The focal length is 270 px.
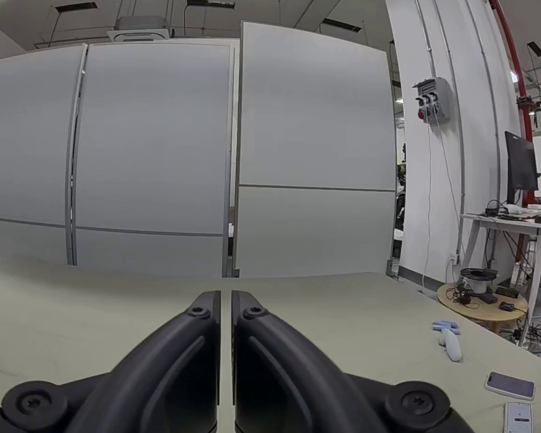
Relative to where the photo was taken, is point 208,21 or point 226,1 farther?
point 208,21

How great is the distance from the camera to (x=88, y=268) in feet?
3.478

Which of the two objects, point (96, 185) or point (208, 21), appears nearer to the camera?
point (96, 185)

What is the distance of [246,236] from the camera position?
1630 mm

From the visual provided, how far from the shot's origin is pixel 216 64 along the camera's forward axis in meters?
1.477

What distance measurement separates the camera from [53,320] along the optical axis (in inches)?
22.79

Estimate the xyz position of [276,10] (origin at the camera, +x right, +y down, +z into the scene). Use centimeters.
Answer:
(38.1, -545.4, 579.6)

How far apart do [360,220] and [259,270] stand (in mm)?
775

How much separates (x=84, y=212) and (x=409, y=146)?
2914mm

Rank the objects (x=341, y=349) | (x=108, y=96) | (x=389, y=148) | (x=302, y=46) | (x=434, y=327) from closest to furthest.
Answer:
(x=341, y=349), (x=434, y=327), (x=108, y=96), (x=302, y=46), (x=389, y=148)

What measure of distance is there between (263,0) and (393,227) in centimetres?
652.9

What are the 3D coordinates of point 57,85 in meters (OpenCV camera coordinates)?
(-1.360, -0.831, 1.204)

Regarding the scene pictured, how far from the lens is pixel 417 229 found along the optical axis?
2.449 metres

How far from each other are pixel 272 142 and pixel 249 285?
0.889 m

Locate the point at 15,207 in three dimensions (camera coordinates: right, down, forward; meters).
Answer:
(-1.663, -0.003, 1.222)

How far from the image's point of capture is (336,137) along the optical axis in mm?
1728

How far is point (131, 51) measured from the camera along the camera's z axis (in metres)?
1.321

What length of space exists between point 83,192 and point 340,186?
1651 millimetres

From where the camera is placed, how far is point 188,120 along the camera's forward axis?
1476 millimetres

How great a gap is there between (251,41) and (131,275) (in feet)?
5.157

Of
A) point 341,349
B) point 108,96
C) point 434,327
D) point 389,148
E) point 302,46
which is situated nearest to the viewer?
point 341,349

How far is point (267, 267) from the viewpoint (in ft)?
5.539

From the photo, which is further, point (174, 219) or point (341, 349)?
point (174, 219)
